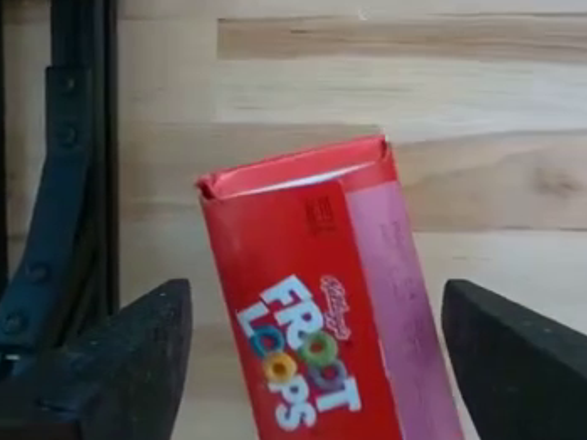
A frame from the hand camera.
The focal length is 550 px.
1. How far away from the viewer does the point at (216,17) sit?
0.225 m
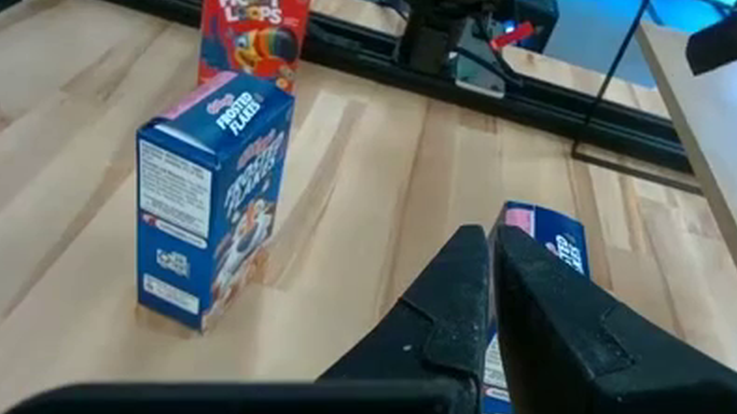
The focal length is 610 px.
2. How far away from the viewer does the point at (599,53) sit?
2.702 m
